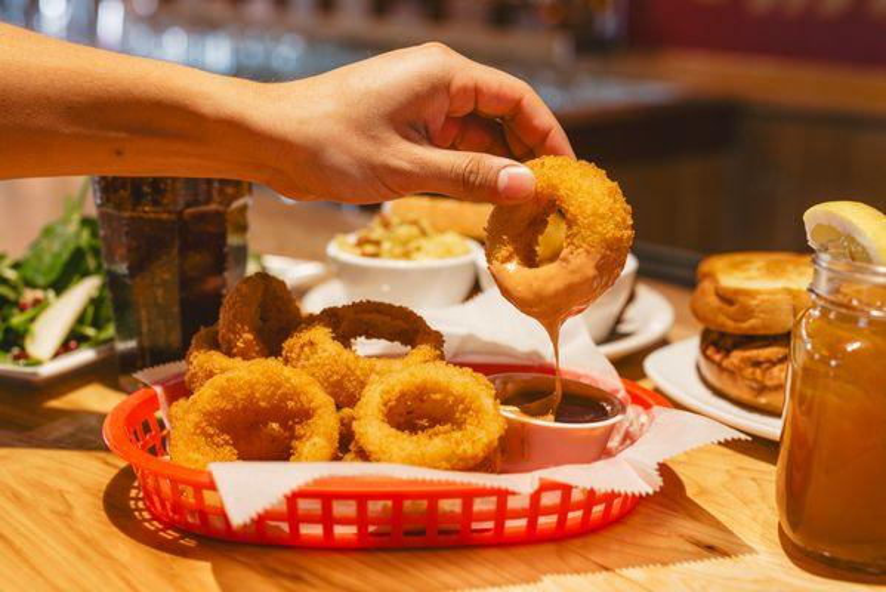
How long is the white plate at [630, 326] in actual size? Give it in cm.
Around 23.9 cm.
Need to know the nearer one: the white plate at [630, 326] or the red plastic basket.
The red plastic basket.
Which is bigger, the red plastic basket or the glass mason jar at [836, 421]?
The red plastic basket.
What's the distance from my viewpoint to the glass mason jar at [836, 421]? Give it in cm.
Around 65.7 cm.
